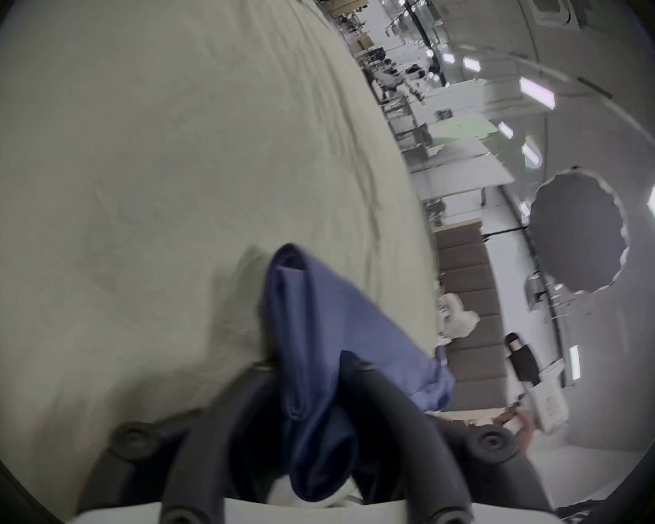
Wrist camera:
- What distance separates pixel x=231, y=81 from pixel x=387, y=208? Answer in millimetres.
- 406 millimeters
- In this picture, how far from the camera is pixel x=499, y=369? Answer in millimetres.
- 776 millimeters
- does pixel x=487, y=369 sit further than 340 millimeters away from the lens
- Yes
